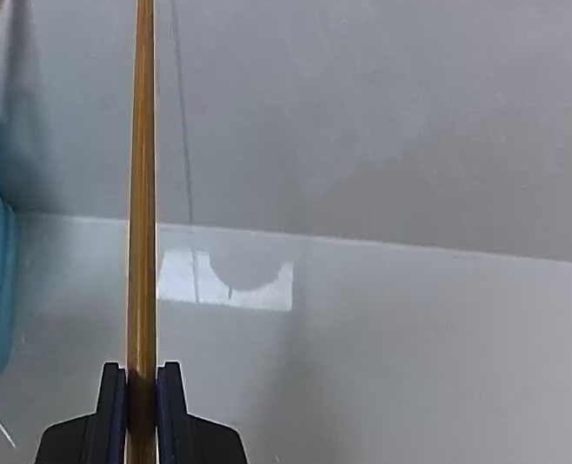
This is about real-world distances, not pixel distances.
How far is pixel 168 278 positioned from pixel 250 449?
0.443ft

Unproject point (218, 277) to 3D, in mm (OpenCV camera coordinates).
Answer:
(-46, 31, 368)

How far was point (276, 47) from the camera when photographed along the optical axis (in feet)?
0.931

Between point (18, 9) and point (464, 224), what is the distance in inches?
12.83

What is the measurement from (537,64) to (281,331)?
230mm

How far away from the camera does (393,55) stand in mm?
284

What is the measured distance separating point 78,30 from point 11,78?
61mm

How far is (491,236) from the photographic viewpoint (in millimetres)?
387

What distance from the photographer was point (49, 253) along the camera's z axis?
0.369 metres

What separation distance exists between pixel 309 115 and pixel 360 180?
61mm

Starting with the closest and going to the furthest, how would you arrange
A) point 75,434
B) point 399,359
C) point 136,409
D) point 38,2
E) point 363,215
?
point 75,434 → point 136,409 → point 38,2 → point 399,359 → point 363,215

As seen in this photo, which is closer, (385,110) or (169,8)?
(169,8)

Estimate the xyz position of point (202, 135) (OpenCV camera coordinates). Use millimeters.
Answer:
(-51, -61, 330)

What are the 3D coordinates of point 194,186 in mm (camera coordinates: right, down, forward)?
(-62, -31, 363)

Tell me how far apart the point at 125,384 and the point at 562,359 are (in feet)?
1.116

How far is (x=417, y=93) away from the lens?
0.301 metres

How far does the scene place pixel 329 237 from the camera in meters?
0.396

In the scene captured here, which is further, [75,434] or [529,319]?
[529,319]

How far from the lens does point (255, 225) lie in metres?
0.390

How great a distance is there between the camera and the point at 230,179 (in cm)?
35.8

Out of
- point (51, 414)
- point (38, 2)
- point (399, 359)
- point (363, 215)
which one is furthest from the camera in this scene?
point (363, 215)

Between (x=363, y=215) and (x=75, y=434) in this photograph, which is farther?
(x=363, y=215)

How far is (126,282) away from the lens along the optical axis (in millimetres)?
359
